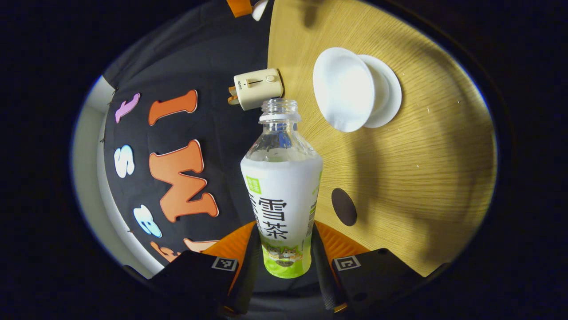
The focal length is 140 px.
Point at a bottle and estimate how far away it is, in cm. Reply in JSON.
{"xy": [282, 162], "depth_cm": 7.7}
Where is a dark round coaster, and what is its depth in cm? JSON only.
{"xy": [344, 207], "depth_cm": 23.5}
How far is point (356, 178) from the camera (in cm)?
19.0
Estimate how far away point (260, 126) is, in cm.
57.0
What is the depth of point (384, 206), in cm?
13.6
